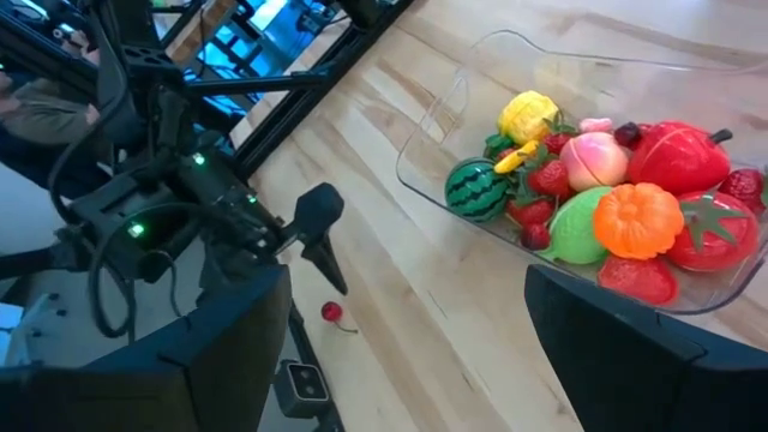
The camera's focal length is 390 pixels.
1. will need to grip the striped melon near (475,186), how wide is it
In centimetres, please. Digits only.
5.8
2. The striped melon near (475,186) vs the produce near (715,241), which is nearer the lens?
produce
